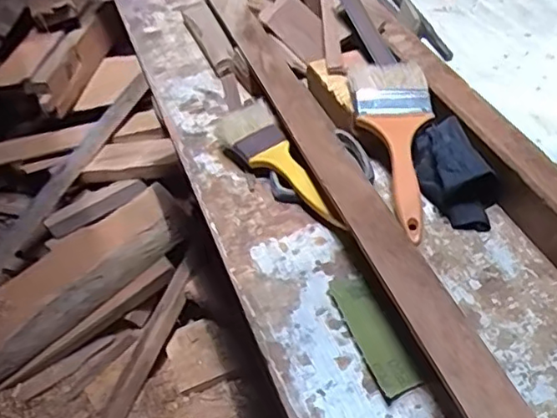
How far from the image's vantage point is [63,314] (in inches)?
52.28

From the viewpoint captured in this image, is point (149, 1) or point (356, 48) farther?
point (149, 1)

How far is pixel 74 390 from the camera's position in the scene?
4.267ft

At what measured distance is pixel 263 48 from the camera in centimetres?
66.8

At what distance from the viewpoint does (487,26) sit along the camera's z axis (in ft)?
2.442

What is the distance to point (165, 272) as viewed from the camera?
135.8 centimetres

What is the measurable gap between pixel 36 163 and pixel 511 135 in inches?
56.58

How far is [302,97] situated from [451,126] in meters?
0.143

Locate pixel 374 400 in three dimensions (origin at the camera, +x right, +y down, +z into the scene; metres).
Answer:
(0.062, 0.125, 0.370)

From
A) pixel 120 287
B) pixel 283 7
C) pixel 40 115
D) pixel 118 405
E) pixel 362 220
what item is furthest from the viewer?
pixel 40 115

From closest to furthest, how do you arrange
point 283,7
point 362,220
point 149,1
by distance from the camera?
1. point 362,220
2. point 283,7
3. point 149,1

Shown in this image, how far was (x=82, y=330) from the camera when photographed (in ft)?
4.400

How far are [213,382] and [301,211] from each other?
2.709 feet

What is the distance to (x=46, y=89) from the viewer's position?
5.575 ft

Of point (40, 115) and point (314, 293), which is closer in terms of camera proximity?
point (314, 293)

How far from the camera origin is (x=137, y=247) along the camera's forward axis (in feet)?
4.511

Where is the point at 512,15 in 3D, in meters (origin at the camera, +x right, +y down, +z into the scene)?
(0.297, -0.241, 0.758)

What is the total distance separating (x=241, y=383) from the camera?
1.236m

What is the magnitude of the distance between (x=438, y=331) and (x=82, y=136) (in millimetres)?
1522

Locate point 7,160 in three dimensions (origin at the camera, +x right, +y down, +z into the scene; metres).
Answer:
(-0.690, -0.114, 1.677)

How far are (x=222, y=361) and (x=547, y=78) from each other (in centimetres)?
87.3

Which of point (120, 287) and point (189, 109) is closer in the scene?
point (189, 109)

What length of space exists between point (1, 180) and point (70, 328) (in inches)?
22.34
